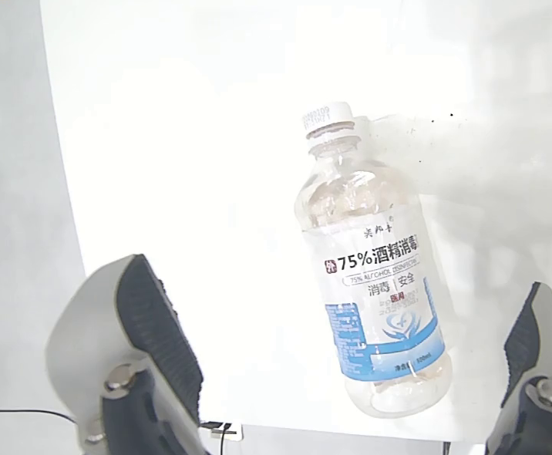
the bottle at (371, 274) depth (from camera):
18 centimetres
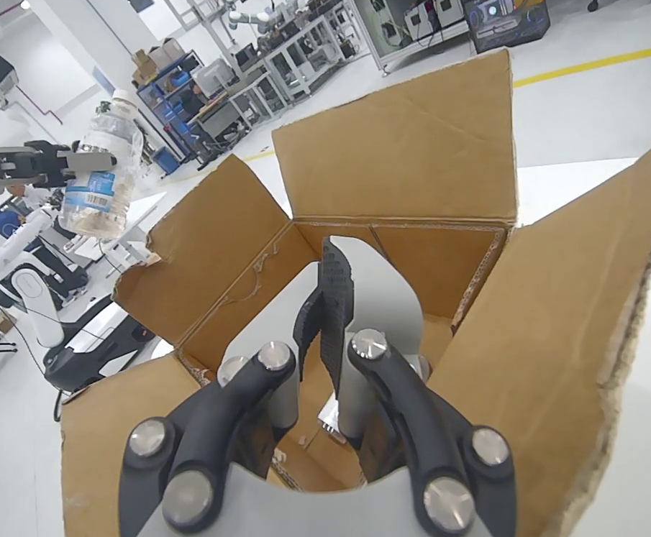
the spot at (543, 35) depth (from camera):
225 centimetres
